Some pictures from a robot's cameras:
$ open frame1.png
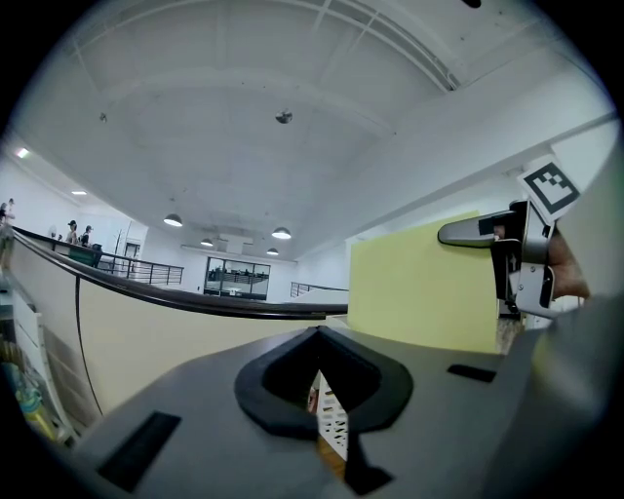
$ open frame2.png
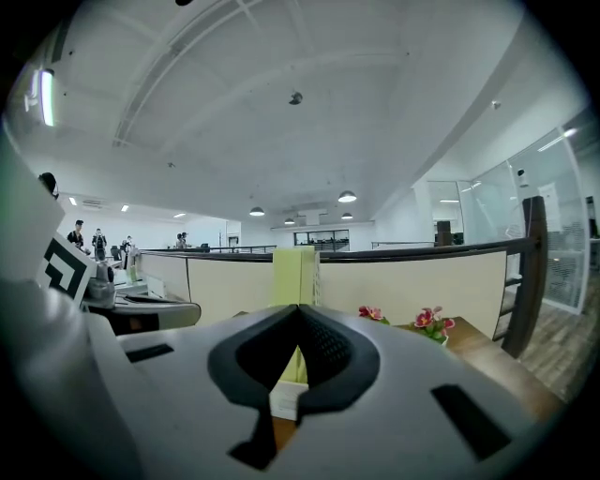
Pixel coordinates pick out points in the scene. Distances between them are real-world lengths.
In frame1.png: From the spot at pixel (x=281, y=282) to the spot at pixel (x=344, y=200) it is 4.77 m.
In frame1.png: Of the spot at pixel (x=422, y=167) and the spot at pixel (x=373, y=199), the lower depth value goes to the spot at pixel (x=422, y=167).
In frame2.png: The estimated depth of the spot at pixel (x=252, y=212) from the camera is 4.57 m.
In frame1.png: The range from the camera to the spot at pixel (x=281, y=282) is 6.54 m.
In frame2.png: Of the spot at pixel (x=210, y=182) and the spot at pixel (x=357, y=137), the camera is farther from the spot at pixel (x=210, y=182).
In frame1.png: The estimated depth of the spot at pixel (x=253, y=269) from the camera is 6.27 m.
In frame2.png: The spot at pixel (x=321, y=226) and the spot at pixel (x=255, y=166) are 4.15 m apart.
